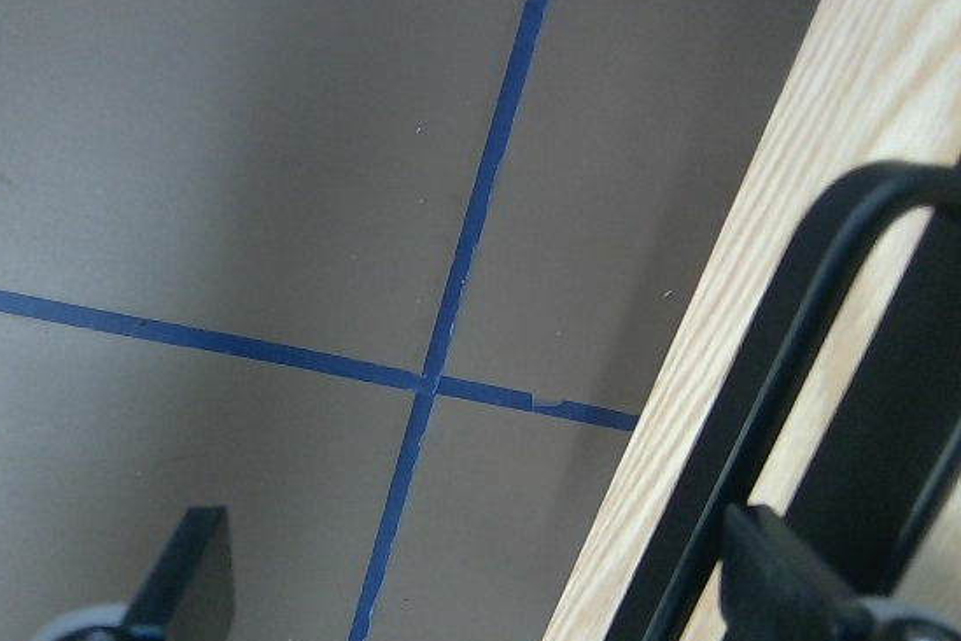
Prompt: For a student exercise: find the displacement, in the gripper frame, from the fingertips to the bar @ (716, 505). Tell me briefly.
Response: 3.9 cm right, 1.4 cm up and 2.0 cm back in the gripper frame.

